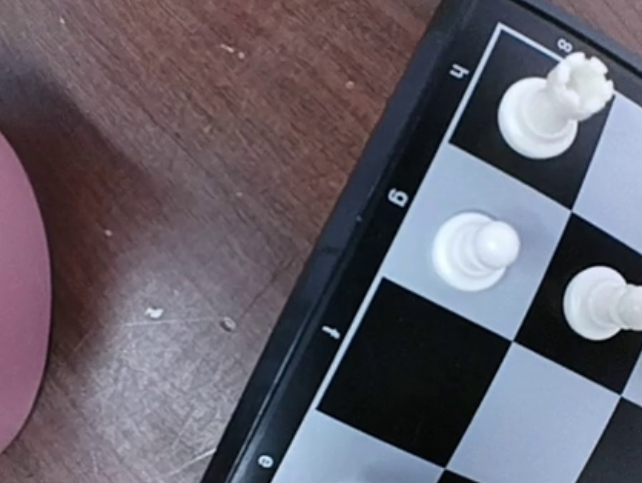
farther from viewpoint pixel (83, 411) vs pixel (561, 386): Pixel (83, 411).
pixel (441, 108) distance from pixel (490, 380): 0.059 meters.
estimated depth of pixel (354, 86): 0.126 meters.
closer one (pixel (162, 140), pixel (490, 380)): Pixel (490, 380).
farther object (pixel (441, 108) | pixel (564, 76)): Pixel (441, 108).
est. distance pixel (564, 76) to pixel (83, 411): 0.137 meters.
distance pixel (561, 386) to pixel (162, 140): 0.112 meters.
